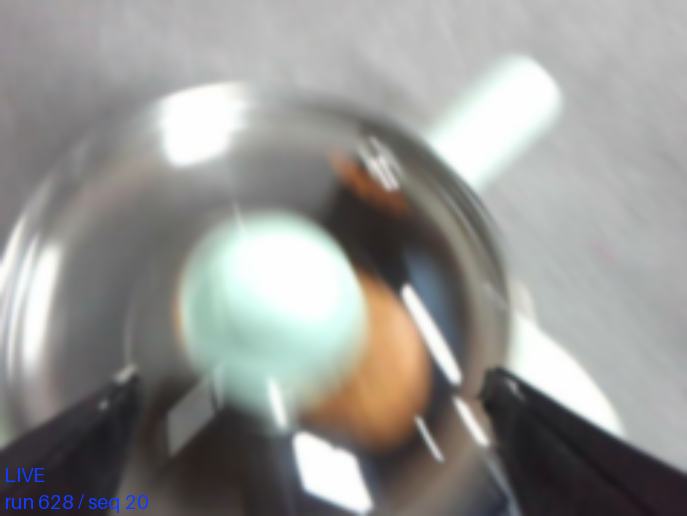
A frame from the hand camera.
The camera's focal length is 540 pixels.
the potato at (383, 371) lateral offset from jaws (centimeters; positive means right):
2.1
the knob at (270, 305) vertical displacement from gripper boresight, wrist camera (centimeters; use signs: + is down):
-1.2
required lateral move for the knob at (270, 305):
left
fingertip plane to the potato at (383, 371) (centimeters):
4.7
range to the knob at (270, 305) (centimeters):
13.5
